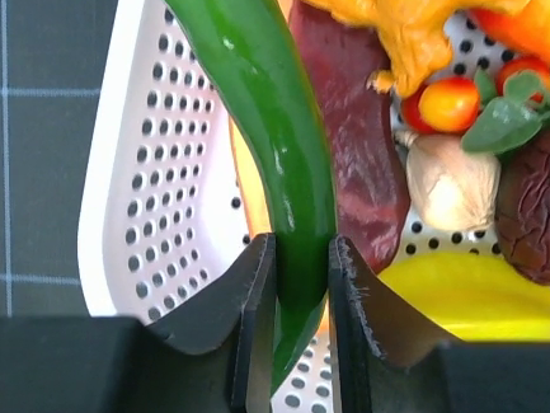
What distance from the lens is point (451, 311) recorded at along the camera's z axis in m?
0.204

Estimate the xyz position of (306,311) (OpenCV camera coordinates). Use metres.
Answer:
(0.009, 0.030, 0.143)

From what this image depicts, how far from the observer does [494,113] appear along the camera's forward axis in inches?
7.86

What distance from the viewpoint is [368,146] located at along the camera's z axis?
23.1cm

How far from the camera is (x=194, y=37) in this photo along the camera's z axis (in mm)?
139

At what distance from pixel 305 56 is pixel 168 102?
0.067 metres

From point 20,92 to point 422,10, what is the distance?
0.224 metres

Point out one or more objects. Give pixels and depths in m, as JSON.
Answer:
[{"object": "long green pepper", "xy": [241, 47], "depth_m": 0.133}, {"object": "white basket", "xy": [120, 200], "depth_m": 0.202}]

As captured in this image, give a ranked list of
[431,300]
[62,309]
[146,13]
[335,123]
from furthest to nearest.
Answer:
[62,309], [335,123], [431,300], [146,13]

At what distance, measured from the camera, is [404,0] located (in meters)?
0.196

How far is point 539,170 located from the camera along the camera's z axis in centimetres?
19.1

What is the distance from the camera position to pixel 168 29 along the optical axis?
7.85 inches

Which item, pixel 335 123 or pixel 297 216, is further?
pixel 335 123

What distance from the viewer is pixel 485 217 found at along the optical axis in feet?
0.713

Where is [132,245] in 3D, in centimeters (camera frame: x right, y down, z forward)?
(-5.9, 1.6, 21.2)

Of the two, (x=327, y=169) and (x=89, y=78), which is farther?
(x=89, y=78)

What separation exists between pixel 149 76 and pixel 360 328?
15.2 centimetres

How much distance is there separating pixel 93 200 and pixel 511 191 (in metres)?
0.169
